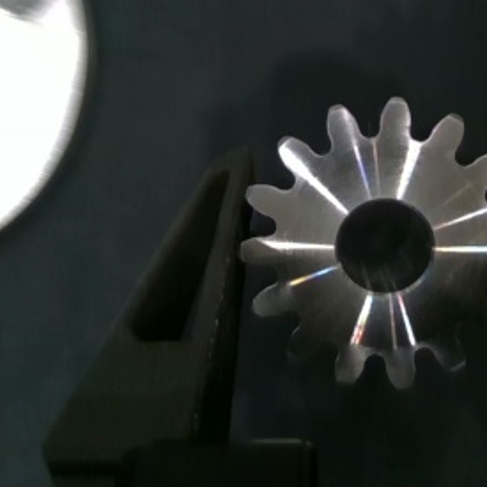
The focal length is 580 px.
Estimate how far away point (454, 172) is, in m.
0.095
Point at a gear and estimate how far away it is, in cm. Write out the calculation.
Location: (378, 250)
Opposite edges: (298, 355), (462, 124)
Span in pixels = √((462 − 298)² + (355 − 124)²) = 283 px
True span ≈ 4.7 cm
Depth = focal length × true span ÷ span in pixels = 580 × 4.7 ÷ 283 = 9.6 cm
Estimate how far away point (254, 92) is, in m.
0.173
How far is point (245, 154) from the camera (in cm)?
11.2
